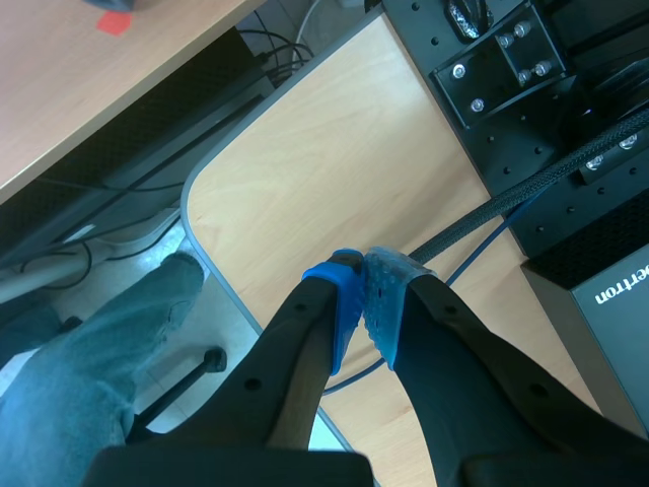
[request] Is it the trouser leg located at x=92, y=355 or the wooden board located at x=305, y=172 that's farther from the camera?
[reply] trouser leg
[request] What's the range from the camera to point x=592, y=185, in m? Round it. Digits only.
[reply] 0.33
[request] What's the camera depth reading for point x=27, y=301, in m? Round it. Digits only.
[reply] 1.01
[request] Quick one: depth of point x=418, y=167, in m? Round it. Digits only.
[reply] 0.34
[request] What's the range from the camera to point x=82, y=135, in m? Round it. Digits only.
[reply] 0.35
